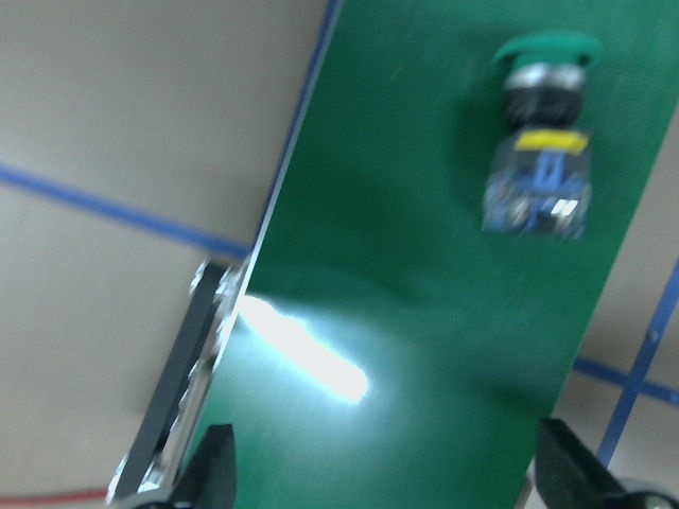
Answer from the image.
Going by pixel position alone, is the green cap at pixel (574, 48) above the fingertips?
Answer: yes
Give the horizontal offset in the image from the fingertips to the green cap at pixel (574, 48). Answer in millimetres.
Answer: 80 to the right
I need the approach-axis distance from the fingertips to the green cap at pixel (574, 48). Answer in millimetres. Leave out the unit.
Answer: 53
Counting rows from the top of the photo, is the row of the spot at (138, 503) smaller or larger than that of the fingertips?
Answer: larger
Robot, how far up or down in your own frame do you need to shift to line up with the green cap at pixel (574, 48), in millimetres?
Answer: 136 up
